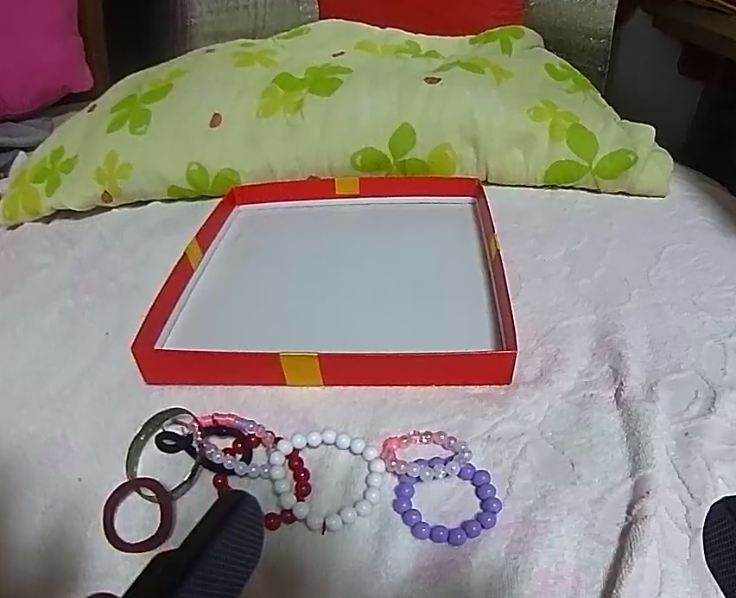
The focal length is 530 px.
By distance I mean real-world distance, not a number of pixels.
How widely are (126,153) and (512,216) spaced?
47.3 centimetres

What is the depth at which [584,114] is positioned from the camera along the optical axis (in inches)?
22.64

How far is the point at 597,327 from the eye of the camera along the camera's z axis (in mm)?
387

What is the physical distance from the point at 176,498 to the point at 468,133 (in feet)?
1.530

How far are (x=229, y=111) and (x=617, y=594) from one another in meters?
0.607

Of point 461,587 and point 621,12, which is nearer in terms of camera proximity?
point 461,587

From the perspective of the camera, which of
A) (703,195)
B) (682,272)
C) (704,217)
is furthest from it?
(703,195)

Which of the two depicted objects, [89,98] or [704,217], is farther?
[89,98]

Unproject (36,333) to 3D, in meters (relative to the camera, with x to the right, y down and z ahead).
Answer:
(-0.318, 0.024, 0.431)

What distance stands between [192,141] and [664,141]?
1.000m

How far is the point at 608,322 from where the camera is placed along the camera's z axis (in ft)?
1.280

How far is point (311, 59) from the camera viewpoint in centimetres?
66.6

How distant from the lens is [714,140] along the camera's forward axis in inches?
38.66

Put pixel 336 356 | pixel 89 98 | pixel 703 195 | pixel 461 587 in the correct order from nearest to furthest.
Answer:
pixel 461 587 < pixel 336 356 < pixel 703 195 < pixel 89 98

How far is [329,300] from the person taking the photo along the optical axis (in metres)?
0.422

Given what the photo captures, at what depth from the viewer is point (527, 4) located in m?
0.948

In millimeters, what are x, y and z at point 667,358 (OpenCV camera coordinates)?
(223, 43, 351)

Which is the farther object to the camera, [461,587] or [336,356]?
[336,356]

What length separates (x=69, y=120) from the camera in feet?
2.267

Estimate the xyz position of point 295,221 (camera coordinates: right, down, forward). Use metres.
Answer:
(-0.074, -0.078, 0.531)

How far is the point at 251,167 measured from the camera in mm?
589

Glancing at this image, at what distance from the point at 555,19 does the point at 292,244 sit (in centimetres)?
82.9

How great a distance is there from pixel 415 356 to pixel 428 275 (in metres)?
0.127
